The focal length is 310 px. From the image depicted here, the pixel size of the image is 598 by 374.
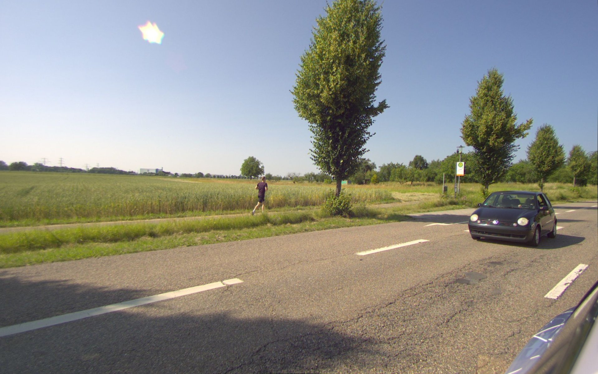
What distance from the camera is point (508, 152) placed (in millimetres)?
26355

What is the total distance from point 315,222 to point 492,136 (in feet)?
70.7

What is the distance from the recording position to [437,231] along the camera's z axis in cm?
1032

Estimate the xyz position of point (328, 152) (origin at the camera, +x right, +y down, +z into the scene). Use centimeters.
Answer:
(153, -135, 1420)

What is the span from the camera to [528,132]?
2491cm

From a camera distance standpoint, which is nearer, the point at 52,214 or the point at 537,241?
the point at 537,241

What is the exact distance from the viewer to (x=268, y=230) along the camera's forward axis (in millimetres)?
10254

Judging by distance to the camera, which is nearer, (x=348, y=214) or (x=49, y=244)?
(x=49, y=244)

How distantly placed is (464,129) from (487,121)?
1827mm

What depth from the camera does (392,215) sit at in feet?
52.0

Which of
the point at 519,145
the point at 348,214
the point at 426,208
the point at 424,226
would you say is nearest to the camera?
the point at 424,226

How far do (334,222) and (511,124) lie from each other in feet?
71.3

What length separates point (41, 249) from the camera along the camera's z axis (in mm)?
7542

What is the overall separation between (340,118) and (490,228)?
7.16 meters

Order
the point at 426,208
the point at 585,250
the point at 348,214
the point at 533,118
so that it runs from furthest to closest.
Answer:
the point at 533,118, the point at 426,208, the point at 348,214, the point at 585,250

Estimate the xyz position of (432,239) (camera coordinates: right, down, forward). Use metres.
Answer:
(3.89, 1.53, 8.73)

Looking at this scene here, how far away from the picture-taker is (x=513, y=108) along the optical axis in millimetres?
26187

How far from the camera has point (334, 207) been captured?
14.4m

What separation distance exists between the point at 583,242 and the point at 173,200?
1559cm

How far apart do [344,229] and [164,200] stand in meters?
9.24

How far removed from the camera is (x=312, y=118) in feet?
46.2

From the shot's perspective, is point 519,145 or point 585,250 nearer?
point 585,250

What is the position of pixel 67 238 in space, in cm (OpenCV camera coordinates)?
(-607, 142, 824)
